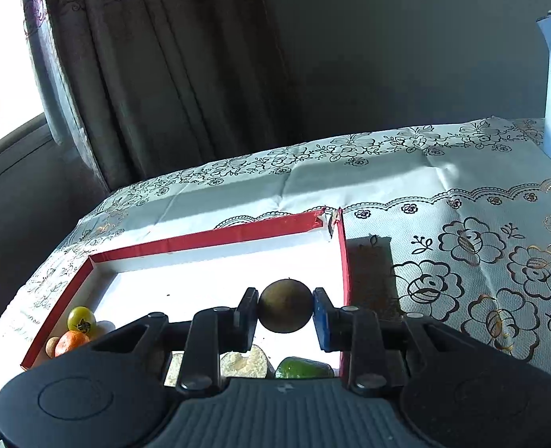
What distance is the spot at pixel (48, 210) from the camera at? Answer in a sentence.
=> The camera sees the spot at pixel (48, 210) at a depth of 69.2 centimeters.
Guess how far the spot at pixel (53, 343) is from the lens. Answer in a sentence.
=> The distance between the camera and the spot at pixel (53, 343) comes out to 22.7 centimeters.
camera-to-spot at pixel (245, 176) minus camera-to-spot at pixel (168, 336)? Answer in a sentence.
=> With the spot at pixel (168, 336) set to zero depth, the spot at pixel (245, 176) sits at 40.9 centimeters.
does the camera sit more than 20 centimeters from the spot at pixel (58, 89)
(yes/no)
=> Yes.
